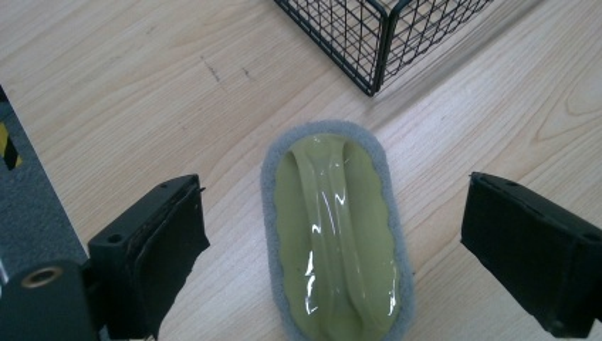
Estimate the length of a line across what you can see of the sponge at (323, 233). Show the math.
Real span ~ 7.9 cm
Opposite edges: (267, 240), (399, 225)
Apparent span = sqrt((399 - 267)**2 + (240 - 225)**2) = 133 px
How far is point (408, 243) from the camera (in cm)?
18.9
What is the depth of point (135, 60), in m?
0.256
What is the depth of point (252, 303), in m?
0.191
